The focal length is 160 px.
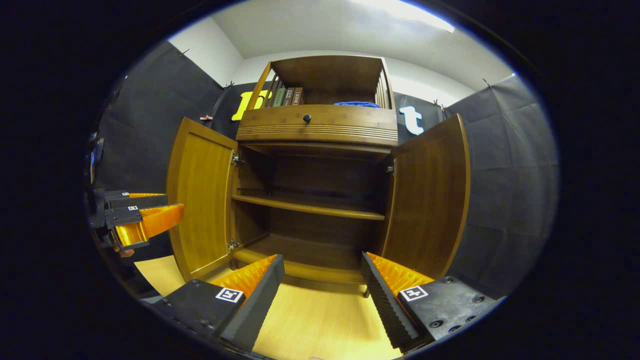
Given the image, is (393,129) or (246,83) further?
(246,83)

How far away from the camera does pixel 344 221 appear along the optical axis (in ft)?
2.732

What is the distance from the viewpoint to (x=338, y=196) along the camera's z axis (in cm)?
80.9

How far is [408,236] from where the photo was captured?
0.300 metres

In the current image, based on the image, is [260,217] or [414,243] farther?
[260,217]

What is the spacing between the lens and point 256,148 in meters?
0.598

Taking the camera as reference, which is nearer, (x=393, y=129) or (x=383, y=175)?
(x=393, y=129)

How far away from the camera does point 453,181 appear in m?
0.181

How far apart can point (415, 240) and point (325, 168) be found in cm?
62.7

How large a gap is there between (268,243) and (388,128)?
784mm

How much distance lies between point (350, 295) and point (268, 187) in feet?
2.303

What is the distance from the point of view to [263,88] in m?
0.966

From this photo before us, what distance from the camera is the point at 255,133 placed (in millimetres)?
501

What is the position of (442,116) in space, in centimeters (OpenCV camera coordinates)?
(106.5, -67.4, 98.6)

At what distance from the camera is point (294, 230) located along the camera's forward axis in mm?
855

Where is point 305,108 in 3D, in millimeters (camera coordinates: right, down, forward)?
(-54, -292, 492)

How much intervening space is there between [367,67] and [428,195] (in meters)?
0.788
